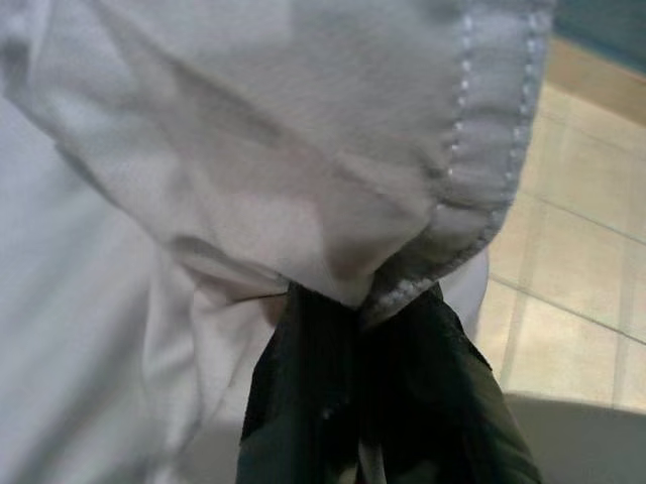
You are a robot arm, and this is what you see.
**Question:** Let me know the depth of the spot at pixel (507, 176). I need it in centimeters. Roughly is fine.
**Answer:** Approx. 6 cm

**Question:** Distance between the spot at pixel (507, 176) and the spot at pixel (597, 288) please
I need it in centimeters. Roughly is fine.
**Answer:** Approx. 84 cm

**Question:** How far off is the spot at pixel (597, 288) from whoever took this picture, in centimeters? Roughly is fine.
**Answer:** Approx. 75 cm

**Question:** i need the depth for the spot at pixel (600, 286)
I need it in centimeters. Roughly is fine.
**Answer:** Approx. 75 cm

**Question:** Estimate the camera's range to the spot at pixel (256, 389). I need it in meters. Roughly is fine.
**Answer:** Approx. 0.06 m

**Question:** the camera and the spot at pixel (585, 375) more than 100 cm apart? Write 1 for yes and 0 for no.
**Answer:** 0

